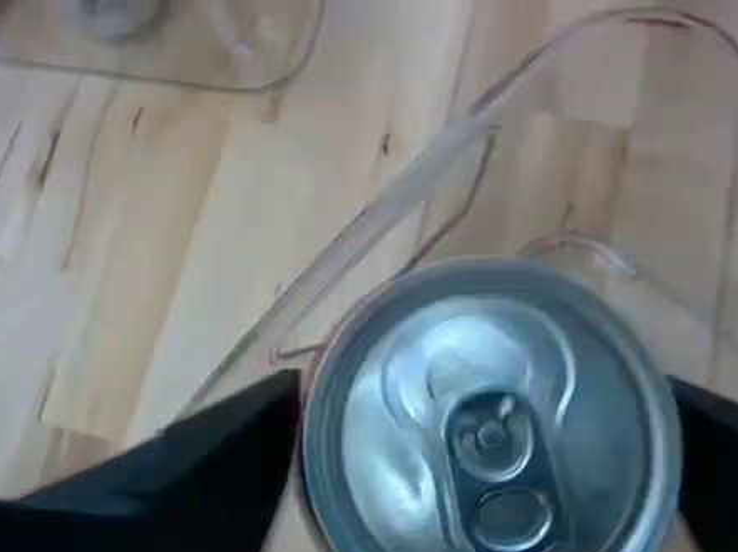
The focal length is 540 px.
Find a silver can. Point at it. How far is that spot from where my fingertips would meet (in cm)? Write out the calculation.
Where the fingertips would meet: at (477, 400), depth: about 11.0 cm
Silver can: at (491, 450), depth: about 8.4 cm
Forward = object depth - fingertip depth = 8.4 - 11.0 = -2.6 cm
Right of the fingertips: about 0.0 cm
Down from the fingertips: about 0.3 cm
Straight-line distance = sqrt(forward^2 + right^2 + down^2) = sqrt((-2.6)^2 + 0.0^2 + 0.3^2) = 2.6 cm
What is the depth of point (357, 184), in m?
0.238
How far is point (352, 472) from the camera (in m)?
0.086
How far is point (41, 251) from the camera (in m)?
0.241
